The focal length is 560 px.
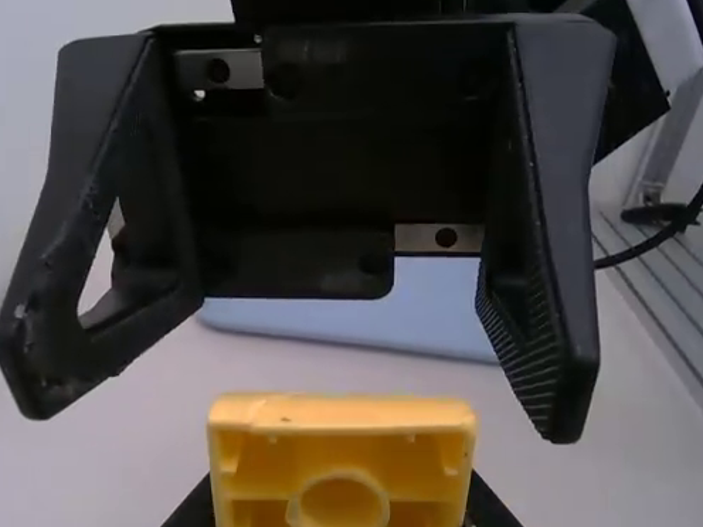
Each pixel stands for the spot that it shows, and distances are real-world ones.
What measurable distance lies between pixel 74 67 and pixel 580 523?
41.7 centimetres

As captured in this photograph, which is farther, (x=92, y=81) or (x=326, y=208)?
(x=326, y=208)

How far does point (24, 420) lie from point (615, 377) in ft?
1.73

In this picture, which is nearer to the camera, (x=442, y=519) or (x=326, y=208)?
(x=442, y=519)

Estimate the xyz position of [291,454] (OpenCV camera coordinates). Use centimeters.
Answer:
(-0.7, 2.3, 6.7)

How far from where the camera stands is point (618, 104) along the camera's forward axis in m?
0.22

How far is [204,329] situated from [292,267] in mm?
418

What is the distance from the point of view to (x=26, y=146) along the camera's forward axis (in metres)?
0.58

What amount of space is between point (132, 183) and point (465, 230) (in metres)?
0.08

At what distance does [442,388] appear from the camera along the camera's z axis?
0.50 metres

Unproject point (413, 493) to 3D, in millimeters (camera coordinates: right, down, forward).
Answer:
(8, 30, 70)

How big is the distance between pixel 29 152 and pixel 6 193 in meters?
0.06

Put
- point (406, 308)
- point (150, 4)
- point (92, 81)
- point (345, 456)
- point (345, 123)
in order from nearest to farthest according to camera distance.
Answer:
point (345, 456)
point (92, 81)
point (345, 123)
point (406, 308)
point (150, 4)

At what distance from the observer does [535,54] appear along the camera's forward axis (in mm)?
106

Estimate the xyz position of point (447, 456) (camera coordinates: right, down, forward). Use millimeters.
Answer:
(12, 24, 69)

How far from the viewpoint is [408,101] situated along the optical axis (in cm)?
12.7

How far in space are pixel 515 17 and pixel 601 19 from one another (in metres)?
0.11

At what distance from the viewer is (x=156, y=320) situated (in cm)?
11.5

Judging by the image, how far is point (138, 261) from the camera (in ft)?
0.43

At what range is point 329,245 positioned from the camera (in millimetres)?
144

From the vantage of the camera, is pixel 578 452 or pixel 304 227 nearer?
pixel 304 227

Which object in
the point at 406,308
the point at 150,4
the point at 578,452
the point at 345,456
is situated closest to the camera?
the point at 345,456

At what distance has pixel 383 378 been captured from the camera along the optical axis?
0.50 metres
